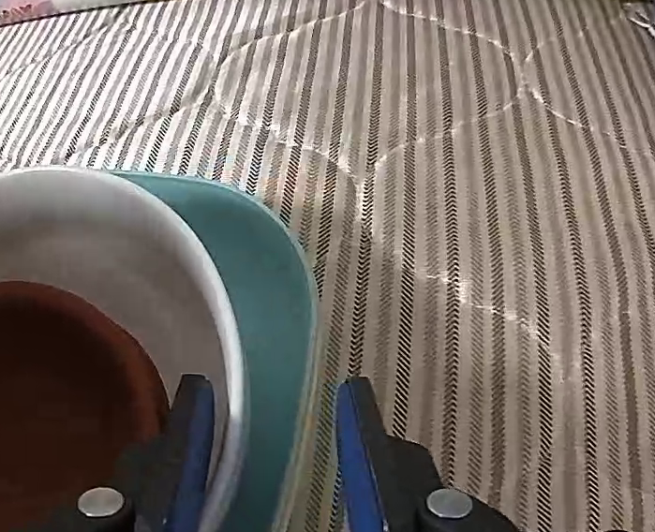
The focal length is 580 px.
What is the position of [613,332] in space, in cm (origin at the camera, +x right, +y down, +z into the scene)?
(10.1, 2.4, 18.4)

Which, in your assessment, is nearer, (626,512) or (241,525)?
(241,525)

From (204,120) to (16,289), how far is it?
145 millimetres

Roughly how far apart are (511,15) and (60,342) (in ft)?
0.869

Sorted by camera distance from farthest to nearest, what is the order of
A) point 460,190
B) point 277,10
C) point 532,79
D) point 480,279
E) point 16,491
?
point 277,10 → point 532,79 → point 460,190 → point 480,279 → point 16,491

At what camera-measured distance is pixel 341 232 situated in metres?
0.215

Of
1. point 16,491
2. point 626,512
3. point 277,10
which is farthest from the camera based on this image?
point 277,10

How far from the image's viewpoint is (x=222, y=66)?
27.2 centimetres

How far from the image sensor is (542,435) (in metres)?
0.170

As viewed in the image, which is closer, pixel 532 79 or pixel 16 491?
pixel 16 491

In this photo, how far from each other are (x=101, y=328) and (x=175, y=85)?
0.174 m

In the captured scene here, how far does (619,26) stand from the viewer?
0.872 feet

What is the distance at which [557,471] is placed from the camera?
163mm

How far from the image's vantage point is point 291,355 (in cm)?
15.0

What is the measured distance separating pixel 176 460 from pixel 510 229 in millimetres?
159

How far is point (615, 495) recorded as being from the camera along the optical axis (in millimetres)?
156

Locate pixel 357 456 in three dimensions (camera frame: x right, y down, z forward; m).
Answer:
(0.006, 0.033, 0.097)

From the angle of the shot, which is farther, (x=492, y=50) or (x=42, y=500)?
(x=492, y=50)

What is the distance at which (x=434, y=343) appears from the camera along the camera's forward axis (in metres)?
0.190

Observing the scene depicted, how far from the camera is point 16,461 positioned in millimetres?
127

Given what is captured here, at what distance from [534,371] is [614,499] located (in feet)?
0.169

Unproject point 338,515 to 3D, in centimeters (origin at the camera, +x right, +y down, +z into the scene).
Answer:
(0.5, 7.5, 16.3)

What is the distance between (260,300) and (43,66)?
9.26 inches
